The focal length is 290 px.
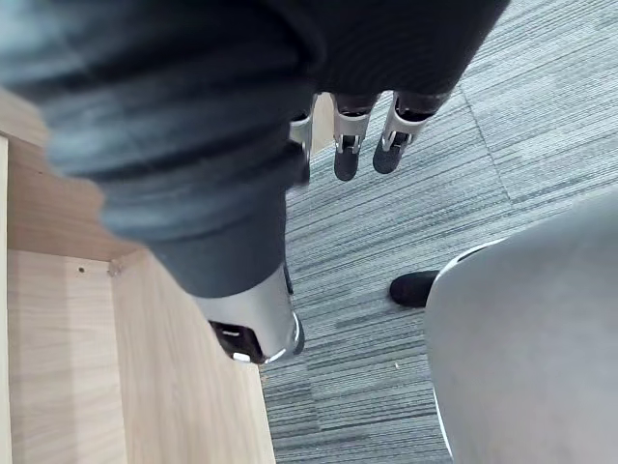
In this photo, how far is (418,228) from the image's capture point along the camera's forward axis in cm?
59.8

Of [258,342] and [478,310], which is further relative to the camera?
[478,310]

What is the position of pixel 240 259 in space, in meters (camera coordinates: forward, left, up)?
(0.076, 0.016, -0.004)

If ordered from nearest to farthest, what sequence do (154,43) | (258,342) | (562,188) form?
(154,43), (258,342), (562,188)

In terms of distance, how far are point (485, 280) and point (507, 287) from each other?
0.011m

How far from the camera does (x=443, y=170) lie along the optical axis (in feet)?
1.975

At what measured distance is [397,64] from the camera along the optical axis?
0.064 metres

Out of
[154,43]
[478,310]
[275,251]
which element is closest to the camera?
[154,43]

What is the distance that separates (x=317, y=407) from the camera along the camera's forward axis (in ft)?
2.003

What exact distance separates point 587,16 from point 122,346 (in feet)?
4.174

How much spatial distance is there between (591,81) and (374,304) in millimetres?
590

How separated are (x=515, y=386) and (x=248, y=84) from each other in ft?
0.452

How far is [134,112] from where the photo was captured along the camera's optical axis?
4.0cm

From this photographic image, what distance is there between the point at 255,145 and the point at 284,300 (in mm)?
63

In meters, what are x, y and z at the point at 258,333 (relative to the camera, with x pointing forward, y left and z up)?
(0.102, 0.015, -0.031)

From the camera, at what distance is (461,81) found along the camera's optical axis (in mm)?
625

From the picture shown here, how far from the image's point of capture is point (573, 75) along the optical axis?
546 mm

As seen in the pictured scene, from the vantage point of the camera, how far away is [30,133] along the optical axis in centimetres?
36.8

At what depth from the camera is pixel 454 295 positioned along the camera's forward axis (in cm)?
14.7

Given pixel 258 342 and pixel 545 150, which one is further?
pixel 545 150

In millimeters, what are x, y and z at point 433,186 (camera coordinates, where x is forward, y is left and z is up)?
(604, -274, 120)

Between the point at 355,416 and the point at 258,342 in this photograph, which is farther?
the point at 355,416

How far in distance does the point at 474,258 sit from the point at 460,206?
0.492 meters
